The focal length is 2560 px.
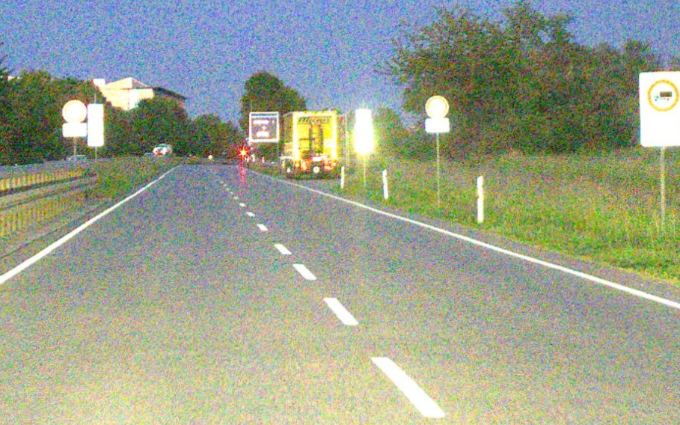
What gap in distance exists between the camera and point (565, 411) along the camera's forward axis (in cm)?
1478

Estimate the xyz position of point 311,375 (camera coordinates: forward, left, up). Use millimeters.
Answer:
(16621, 186, -1051)

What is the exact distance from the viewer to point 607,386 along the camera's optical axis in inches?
641

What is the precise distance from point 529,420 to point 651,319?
356 inches

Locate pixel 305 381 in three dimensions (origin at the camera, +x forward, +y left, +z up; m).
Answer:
(16.29, 0.22, -1.06)

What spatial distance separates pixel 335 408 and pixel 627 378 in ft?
10.1

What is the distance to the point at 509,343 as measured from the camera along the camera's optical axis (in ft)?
65.0

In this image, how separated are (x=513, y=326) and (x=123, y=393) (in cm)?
726

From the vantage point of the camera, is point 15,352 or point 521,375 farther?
point 15,352

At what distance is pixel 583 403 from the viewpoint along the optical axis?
15.2 metres

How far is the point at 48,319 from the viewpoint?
70.7ft

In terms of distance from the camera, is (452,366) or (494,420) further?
(452,366)

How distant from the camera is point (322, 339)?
20.0 meters

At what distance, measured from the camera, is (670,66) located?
146 feet

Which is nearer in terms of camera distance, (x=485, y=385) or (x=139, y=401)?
(x=139, y=401)

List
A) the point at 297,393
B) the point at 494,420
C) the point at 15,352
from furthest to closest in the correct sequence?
the point at 15,352 → the point at 297,393 → the point at 494,420

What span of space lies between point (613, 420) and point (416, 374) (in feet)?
9.55

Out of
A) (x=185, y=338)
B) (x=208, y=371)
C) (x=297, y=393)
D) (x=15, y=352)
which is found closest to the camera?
(x=297, y=393)

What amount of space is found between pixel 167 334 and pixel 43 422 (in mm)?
6446

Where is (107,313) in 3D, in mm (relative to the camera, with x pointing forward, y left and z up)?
(22545, 2051, -877)

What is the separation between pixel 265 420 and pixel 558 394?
2515 mm

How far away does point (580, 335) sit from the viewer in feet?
68.9

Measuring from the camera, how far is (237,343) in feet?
63.3
